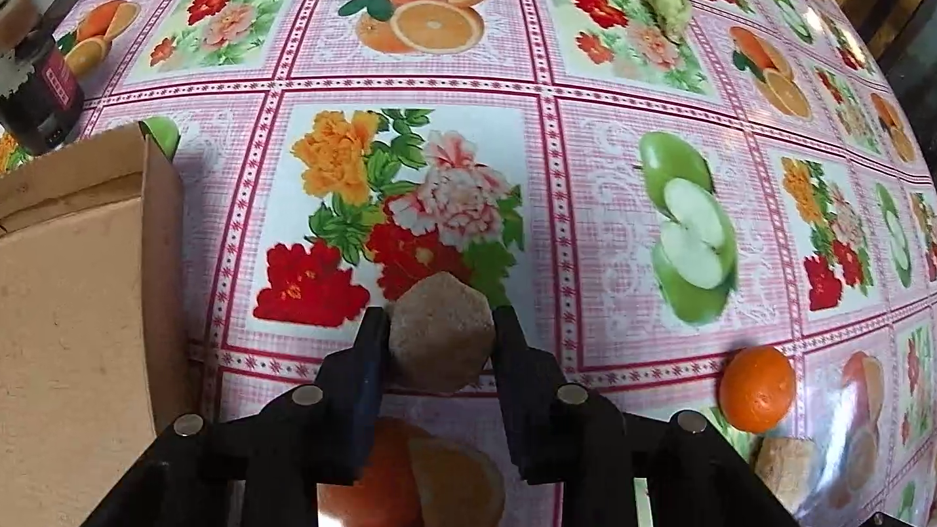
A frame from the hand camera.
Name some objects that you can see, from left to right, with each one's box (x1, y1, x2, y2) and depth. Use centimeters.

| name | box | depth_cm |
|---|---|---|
| orange fruit | [104, 1, 140, 42] | 20.8 |
| orange fruit | [355, 13, 413, 54] | 18.7 |
| orange fruit | [719, 345, 796, 434] | 9.9 |
| orange fruit | [729, 26, 773, 70] | 21.4 |

